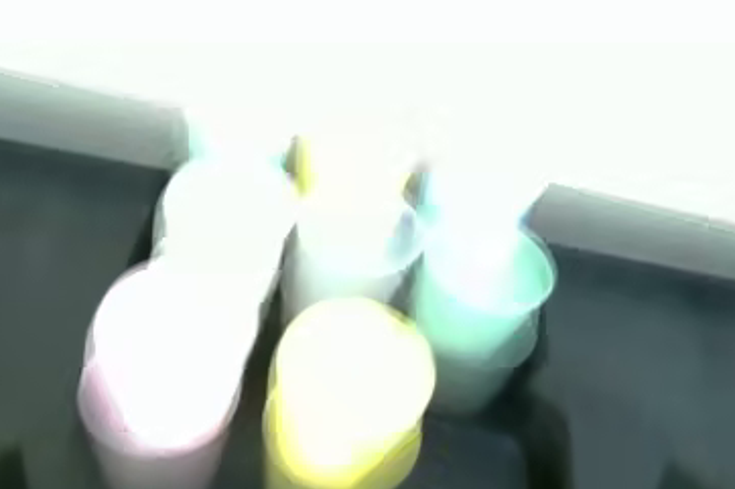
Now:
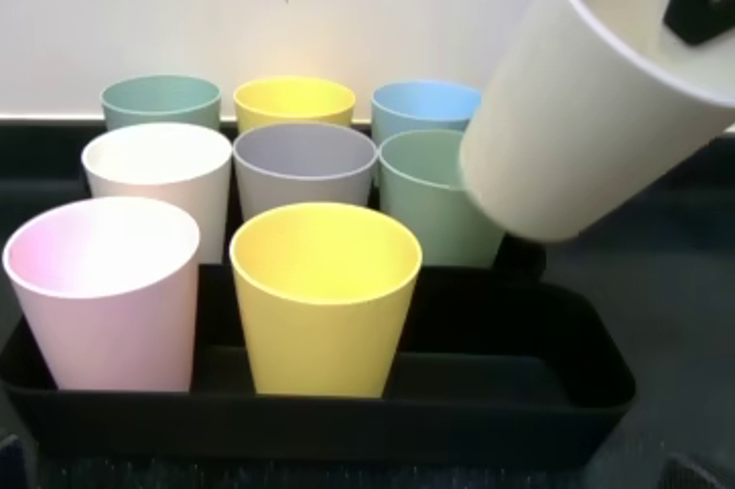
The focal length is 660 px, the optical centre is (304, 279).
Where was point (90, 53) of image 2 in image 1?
[163, 110]
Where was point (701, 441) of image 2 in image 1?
out of view
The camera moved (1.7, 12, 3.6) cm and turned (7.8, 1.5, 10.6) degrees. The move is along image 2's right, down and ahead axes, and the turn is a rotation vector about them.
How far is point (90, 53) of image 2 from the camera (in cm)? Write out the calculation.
Match in image 1: (163, 110)
Lens distortion: small
Without the rotation = (163, 110) rotated by (-7.8, -1.5, -10.6) degrees = (128, 231)
Disparity in y = 231 - 53 = 178 px
Pixels from centre = 231 - 279 = -48 px
Depth = (focal length · move down - pixels from centre · move ahead) / disparity = (660 · 12 - (-48) · 3.6) / 178 = (7920 - (-172.8)) / 178 = 8092.8 / 178 = 45.5 cm
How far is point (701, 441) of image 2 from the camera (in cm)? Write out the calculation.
Match in image 1: out of view, so can't triangulate
Estimated depth ≈ 29.7 cm
